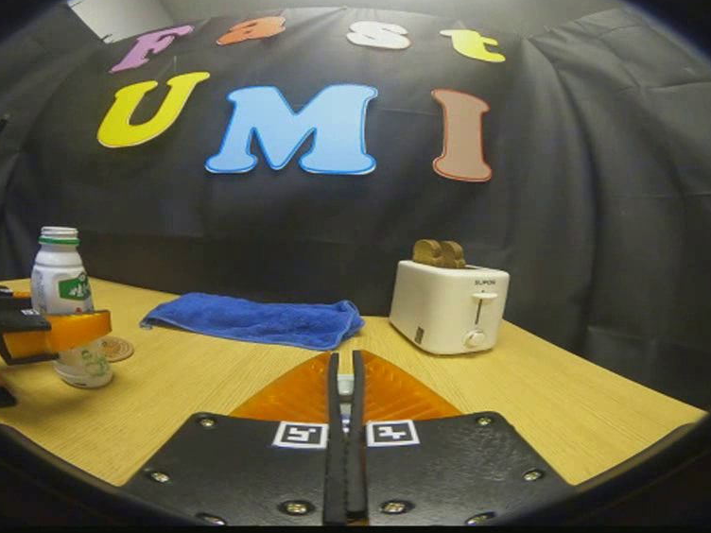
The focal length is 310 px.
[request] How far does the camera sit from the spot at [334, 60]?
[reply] Roughly 24.5 inches.
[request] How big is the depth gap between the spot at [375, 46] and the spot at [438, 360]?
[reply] Approximately 9.3 inches.
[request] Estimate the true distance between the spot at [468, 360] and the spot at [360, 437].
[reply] My estimate is 14.9 inches.
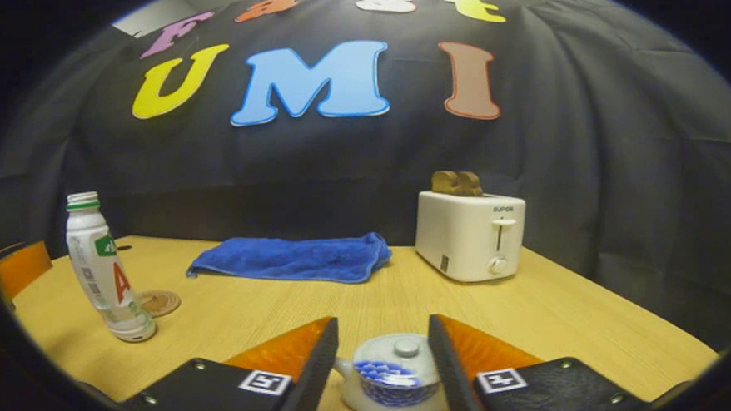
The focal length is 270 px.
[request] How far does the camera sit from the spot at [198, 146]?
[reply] Roughly 24.0 inches.
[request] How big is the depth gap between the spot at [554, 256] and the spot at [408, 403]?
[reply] Approximately 17.0 inches.
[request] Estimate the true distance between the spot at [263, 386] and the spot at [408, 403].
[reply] My estimate is 3.7 inches.
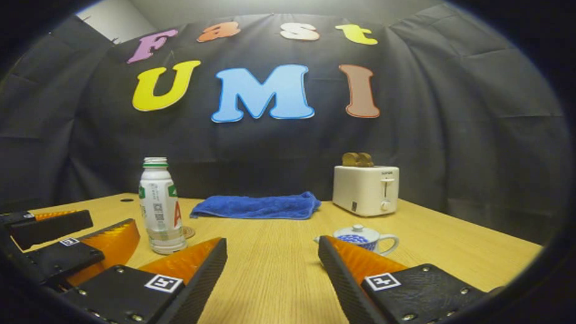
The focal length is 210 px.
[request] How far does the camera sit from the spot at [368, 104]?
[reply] Roughly 26.4 inches.
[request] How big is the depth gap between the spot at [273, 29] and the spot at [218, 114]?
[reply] Approximately 4.7 inches.
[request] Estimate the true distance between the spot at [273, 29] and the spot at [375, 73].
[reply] My estimate is 19.8 inches.
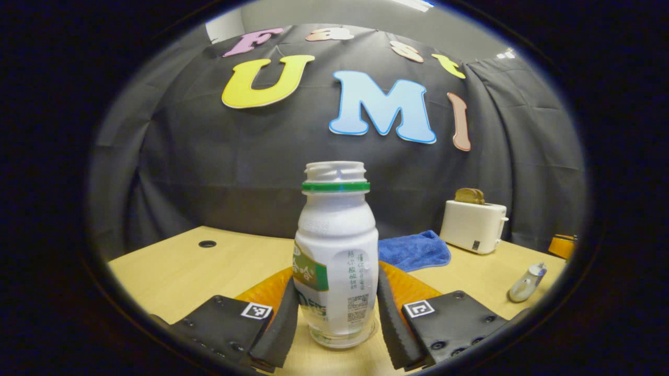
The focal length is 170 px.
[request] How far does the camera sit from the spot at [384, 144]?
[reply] Roughly 18.9 inches.
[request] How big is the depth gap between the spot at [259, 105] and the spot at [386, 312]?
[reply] Approximately 14.8 inches.
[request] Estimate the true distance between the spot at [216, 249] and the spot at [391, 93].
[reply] My estimate is 31.0 inches.
